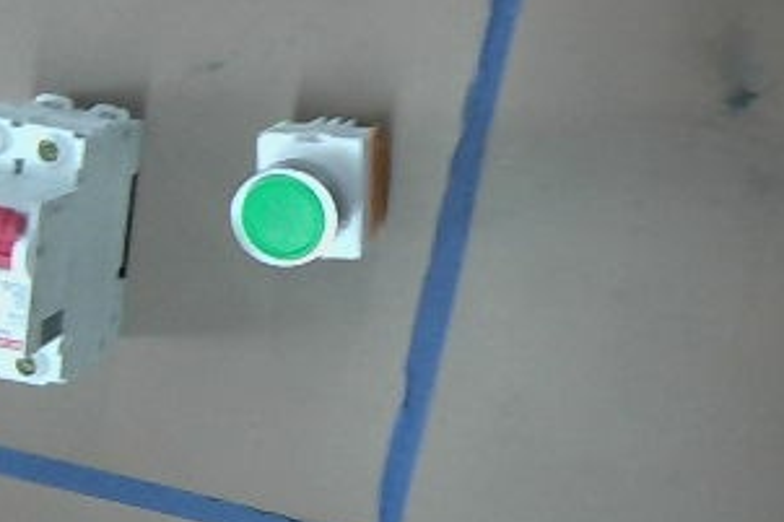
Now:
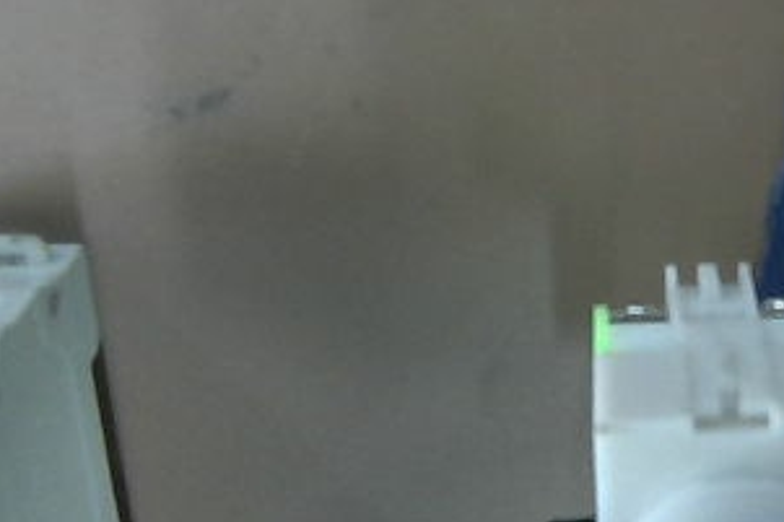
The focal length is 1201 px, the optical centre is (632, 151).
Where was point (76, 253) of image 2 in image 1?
[140, 123]
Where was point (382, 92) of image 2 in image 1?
[287, 76]
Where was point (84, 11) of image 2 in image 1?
[173, 18]
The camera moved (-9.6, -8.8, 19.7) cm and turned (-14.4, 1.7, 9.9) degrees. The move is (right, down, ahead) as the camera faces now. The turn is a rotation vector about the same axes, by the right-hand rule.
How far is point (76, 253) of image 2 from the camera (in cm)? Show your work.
Match in image 1: (140, 123)
Lens distortion: small
Corrected for the turn = (140, 123) rotated by (14.4, -1.7, -9.9) degrees = (59, -94)
Shift in y = -94 − 253 = -347 px
Pixels from centre = -94 − 151 = -245 px
Depth = (focal length × move down − pixels from centre × move ahead) ÷ shift = (1201 × (-8.8) − (-245) × 19.7) ÷ (-347) = (-10568.8 − (-4826.5)) ÷ (-347) = -5742.3 ÷ (-347) = 16.5 cm
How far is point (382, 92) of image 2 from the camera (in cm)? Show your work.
Match in image 1: (287, 76)
Lens distortion: small
Corrected for the turn = (287, 76) rotated by (14.4, -1.7, -9.9) degrees = (197, -171)
Shift in y = -171 − 92 = -263 px
Pixels from centre = -171 − 151 = -322 px
Depth = (focal length × move down − pixels from centre × move ahead) ÷ shift = (1201 × (-8.8) − (-322) × 19.7) ÷ (-263) = (-10568.8 − (-6343.4)) ÷ (-263) = -4225.4 ÷ (-263) = 16.1 cm
